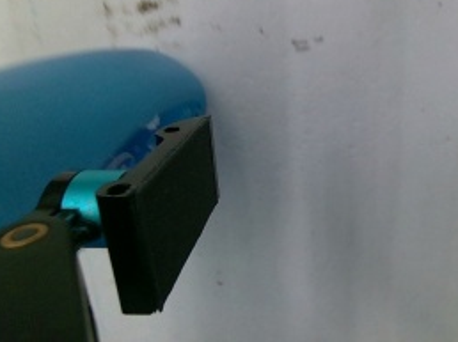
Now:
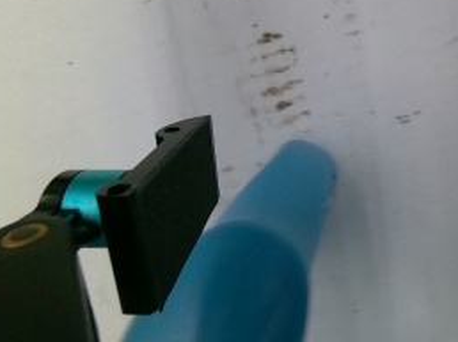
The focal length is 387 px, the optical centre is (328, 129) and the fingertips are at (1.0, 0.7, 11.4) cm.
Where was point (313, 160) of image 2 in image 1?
[180, 84]
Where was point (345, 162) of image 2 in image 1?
[221, 93]
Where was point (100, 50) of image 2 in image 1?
out of view
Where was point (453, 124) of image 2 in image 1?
[363, 61]
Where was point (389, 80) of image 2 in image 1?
out of view
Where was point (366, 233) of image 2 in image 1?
[242, 186]
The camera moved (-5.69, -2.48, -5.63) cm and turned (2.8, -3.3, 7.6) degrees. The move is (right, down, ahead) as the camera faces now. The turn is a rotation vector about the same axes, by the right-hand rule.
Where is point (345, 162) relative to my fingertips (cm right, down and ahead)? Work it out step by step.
Match in image 1: (221, 93)
Lens distortion: small
Without the rotation = (221, 93) rotated by (-2.8, 3.3, -7.6) degrees = (242, 125)
Disparity in x = 242 - 345 = -103 px
Pixels from centre = 242 - 328 = -86 px
Depth = (focal length * move right - pixels from centre * move ahead) / disparity = (387 * (-5.69) - (-86) * (-5.63)) / (-103) = (-2202.03 - 484.18) / (-103) = -2686.21 / (-103) = 26.1 cm
Right of the camera = (x - centre x) * depth / focal length = (345 - 328) * 26.1 / 387 = 1.1 cm
Down from the camera = (y - centre y) * depth / focal length = (162 - 129) * 26.1 / 387 = 2.2 cm
From the fingertips = (right, down, depth) - fingertips = (1.1, 2.2, 26.1) - (1.0, 0.7, 11.4) = (0.1, 1.5, 14.7) cm
Would the fingertips close on that exact spot? no
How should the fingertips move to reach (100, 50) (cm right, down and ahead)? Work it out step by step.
Match in image 1: out of view, so can't triangulate
Depth by eye ≈ 26.0 cm
Right of the camera ≈ -15.5 cm
Down from the camera ≈ -5.4 cm
From the fingertips = (right, down, depth) - fingertips = (-15.5, -5.4, 26.0) - (1.0, 0.7, 11.4) = (-16.5, -6.1, 14.6) cm
Would the fingertips close on that exact spot? no
